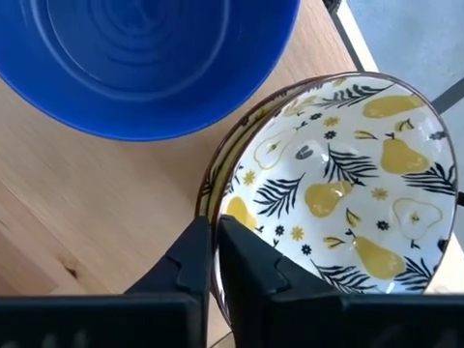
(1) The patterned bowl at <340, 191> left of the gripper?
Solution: no
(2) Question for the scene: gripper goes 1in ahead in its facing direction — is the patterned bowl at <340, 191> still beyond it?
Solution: yes
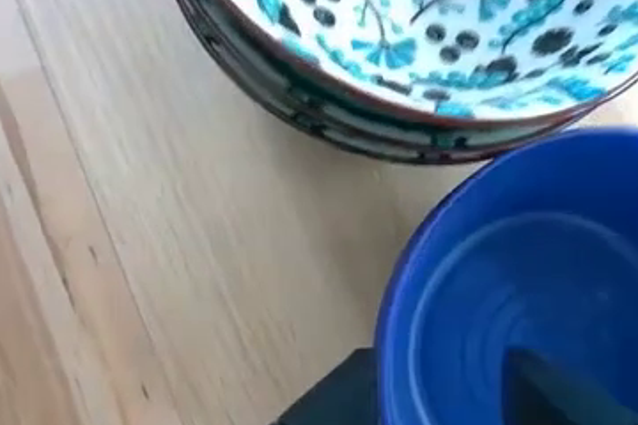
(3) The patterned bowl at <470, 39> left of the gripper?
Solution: no
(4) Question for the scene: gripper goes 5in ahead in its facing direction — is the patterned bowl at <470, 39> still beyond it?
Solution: no
